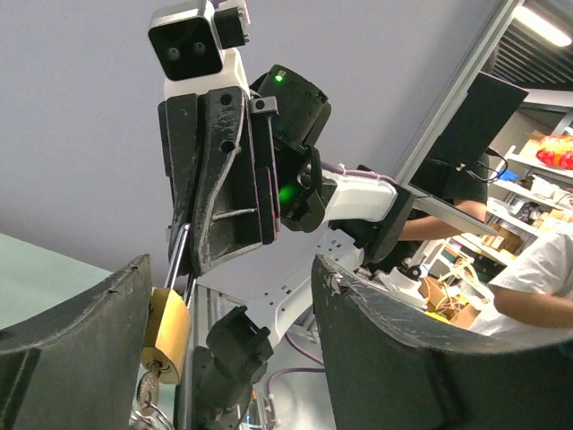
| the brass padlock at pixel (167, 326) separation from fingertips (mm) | 33 |
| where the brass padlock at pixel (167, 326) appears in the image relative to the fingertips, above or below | below |
